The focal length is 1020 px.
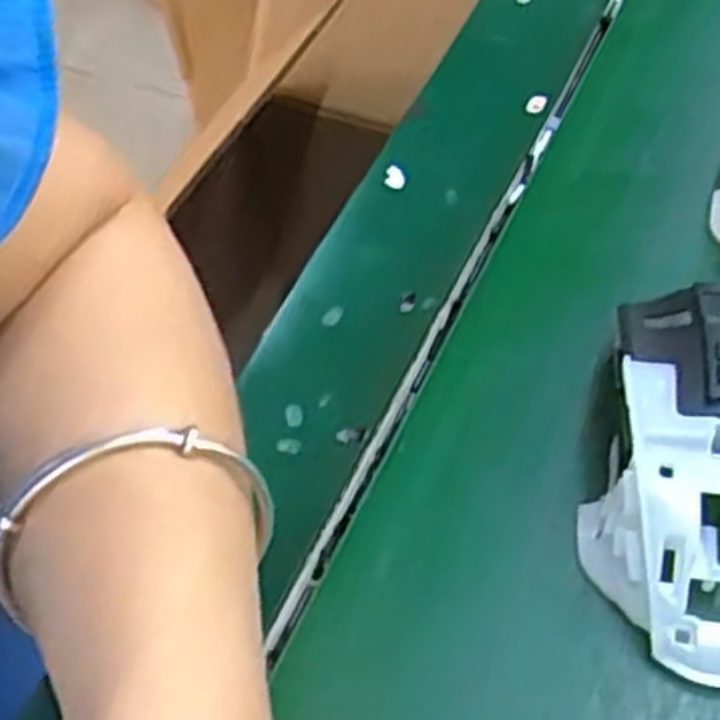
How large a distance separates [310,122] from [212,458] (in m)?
0.69

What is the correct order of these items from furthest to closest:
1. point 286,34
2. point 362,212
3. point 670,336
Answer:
point 286,34, point 362,212, point 670,336

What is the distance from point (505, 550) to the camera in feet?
0.90

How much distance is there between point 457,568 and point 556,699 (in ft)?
0.14

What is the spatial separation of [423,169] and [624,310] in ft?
0.32

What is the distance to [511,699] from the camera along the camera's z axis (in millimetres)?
252

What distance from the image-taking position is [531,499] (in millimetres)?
282

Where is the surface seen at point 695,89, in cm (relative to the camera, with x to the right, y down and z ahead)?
(12.0, -9.7, 36.5)

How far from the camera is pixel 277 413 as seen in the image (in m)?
0.31

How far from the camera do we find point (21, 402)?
28.2 cm

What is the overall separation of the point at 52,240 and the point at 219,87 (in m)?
0.90

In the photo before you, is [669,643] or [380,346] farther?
[380,346]

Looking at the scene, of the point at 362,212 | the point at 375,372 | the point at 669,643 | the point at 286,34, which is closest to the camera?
the point at 669,643

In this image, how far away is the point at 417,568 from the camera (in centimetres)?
27.3

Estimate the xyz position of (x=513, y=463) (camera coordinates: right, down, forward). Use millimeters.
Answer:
(44, 30, 291)

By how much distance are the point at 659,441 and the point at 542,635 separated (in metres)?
0.06

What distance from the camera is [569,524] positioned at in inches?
10.87

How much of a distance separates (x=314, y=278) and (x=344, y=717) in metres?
0.14

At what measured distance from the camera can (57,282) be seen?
284mm

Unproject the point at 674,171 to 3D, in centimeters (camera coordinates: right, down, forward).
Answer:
(10.8, -6.5, 35.0)

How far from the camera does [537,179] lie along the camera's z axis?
363 millimetres

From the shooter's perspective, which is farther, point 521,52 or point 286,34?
point 286,34

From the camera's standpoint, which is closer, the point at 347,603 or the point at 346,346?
the point at 347,603
